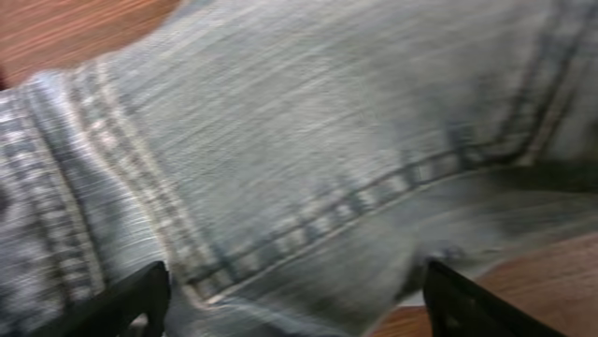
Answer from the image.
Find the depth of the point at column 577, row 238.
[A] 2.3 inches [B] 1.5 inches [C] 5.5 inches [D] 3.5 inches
[C] 5.5 inches

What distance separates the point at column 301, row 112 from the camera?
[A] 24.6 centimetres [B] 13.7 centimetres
[B] 13.7 centimetres

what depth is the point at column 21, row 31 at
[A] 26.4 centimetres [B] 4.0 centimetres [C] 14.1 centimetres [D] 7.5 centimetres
[C] 14.1 centimetres

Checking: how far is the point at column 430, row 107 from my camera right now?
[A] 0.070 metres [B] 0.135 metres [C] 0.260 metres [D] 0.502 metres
[B] 0.135 metres

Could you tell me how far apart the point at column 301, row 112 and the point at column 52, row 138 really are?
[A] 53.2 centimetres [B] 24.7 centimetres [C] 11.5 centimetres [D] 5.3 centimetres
[C] 11.5 centimetres

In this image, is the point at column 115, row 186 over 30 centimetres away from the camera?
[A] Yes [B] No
[B] No

